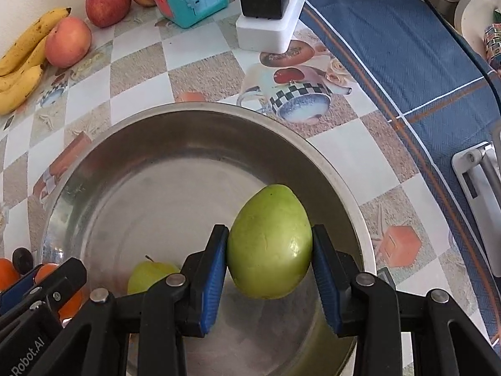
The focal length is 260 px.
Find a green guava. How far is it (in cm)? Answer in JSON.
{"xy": [270, 240], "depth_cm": 9.6}
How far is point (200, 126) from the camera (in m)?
0.172
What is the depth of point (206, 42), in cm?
24.0
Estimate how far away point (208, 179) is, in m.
0.178
